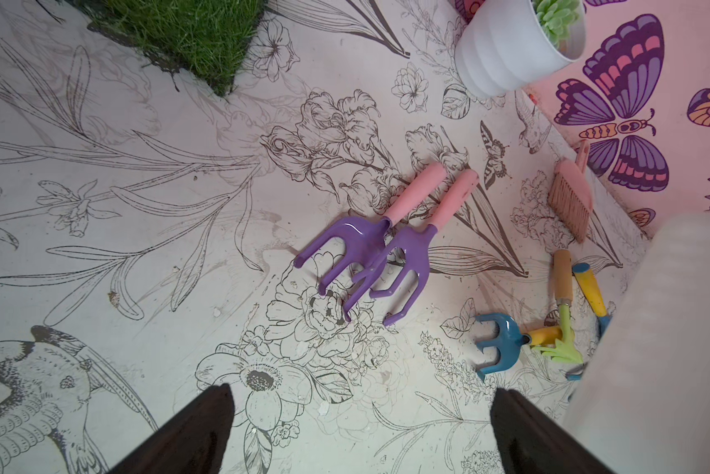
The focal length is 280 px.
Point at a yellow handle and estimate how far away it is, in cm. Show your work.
Location: (583, 273)
Edges: (578, 263), (604, 316)
Span in pixels = √((604 - 578)² + (316 - 263)²) = 59 px
True span ≈ 10.6 cm
Depth = focal length × true span / span in pixels = 280 × 10.6 / 59 = 50.3 cm
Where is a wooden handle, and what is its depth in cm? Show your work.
Location: (564, 294)
Edges: (561, 249), (563, 302)
Span in pixels = √((563 - 561)² + (302 - 249)²) = 53 px
True span ≈ 8.1 cm
Depth = focal length × true span / span in pixels = 280 × 8.1 / 53 = 42.8 cm
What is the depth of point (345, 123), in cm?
30.7
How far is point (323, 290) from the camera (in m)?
0.271
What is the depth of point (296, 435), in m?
0.249
